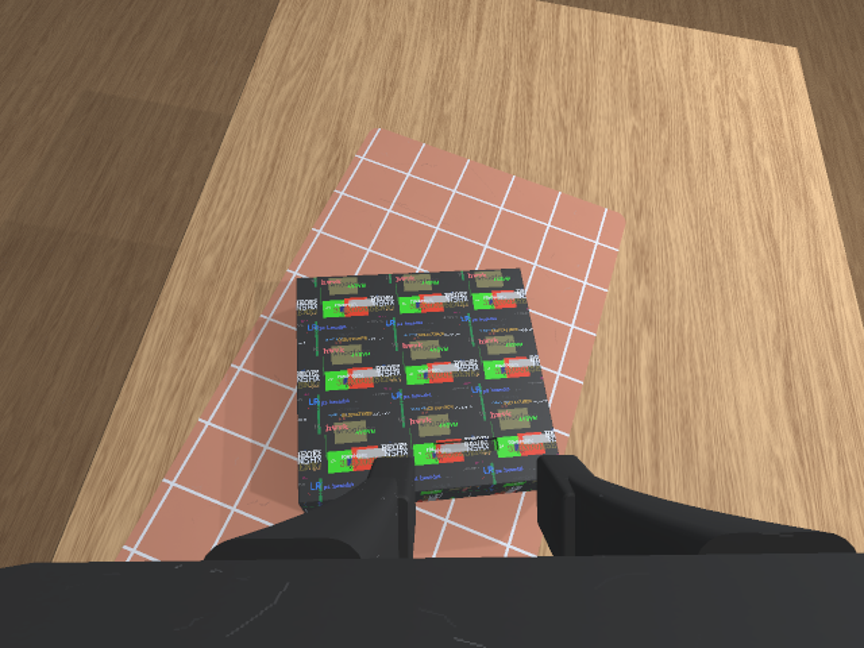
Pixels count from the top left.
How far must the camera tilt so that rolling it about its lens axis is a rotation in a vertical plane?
around 63°

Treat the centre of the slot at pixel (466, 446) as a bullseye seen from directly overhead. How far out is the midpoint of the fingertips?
around 83 millimeters

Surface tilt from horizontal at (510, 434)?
around 0°

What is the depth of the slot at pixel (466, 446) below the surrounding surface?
around 6 millimeters

